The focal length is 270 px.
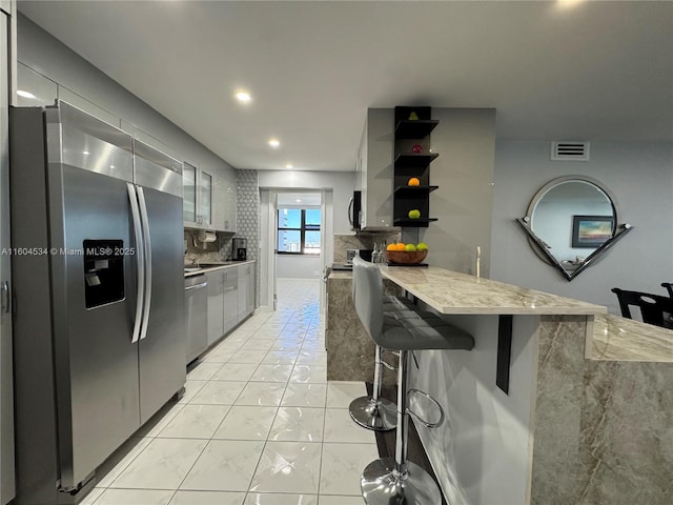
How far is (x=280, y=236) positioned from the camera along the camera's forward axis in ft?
30.2

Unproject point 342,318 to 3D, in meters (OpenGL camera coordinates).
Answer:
(0.05, -0.59, -2.40)

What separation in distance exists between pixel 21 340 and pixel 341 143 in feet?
10.4

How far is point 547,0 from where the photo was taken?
1.38 metres

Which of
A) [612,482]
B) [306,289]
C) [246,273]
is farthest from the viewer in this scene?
[306,289]

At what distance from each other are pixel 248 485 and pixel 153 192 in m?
1.81

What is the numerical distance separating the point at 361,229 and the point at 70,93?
262cm

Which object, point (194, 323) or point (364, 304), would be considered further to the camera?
point (194, 323)

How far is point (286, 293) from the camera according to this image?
6871 mm

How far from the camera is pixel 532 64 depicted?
1.87 meters

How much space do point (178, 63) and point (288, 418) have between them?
264 centimetres

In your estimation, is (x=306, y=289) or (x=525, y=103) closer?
(x=525, y=103)

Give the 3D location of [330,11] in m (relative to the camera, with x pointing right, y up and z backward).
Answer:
(-0.03, 1.30, -1.44)

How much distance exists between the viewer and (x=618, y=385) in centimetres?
76

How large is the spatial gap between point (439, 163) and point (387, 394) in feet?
6.93

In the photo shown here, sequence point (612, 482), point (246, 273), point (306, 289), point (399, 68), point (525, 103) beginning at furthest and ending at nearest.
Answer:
point (306, 289), point (246, 273), point (525, 103), point (399, 68), point (612, 482)

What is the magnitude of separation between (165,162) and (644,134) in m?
4.88

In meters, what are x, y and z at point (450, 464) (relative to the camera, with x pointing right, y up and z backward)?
(0.55, -1.03, -1.30)

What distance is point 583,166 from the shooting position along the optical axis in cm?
329

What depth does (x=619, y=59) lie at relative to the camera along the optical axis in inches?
71.6

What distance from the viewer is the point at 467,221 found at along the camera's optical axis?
2.55m

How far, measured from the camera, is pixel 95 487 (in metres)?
1.38

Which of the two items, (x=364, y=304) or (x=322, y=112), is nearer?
(x=364, y=304)
